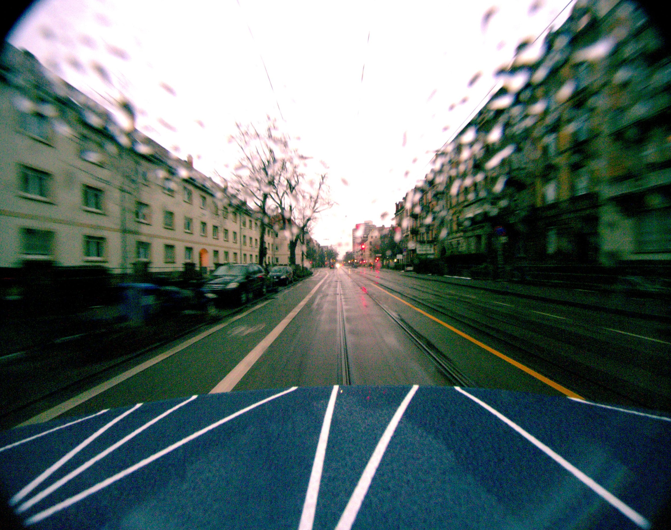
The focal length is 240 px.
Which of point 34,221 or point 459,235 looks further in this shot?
point 459,235

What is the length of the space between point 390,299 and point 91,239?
58.9ft

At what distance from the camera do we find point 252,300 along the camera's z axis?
468 inches

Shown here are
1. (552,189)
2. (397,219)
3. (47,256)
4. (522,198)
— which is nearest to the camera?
(47,256)

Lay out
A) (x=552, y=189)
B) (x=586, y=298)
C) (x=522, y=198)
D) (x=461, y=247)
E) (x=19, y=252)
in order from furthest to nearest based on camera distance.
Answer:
(x=461, y=247), (x=522, y=198), (x=552, y=189), (x=19, y=252), (x=586, y=298)

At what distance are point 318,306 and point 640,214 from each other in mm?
19017

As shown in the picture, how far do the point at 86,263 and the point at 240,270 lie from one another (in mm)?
10573

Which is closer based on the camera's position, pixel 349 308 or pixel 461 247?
pixel 349 308

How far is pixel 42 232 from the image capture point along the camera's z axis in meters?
11.8

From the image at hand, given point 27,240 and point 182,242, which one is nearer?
point 27,240

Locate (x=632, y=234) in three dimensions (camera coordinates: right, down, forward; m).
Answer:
(17.12, -1.90, 13.64)

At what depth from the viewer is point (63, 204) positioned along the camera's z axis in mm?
12767

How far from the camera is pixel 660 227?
1254 centimetres

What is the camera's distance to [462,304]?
9.03m

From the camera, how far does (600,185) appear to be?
15.4m

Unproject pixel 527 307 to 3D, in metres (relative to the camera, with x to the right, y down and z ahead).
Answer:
(6.84, 1.42, 8.44)

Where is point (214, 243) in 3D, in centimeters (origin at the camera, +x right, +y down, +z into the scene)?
(-1466, -292, 2827)

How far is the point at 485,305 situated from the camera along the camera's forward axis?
8844mm

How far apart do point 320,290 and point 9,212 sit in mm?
14981

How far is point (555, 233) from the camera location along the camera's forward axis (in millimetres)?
18945

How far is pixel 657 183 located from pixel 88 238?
102 feet

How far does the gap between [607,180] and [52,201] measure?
32.1 m

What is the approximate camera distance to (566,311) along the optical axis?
793 cm
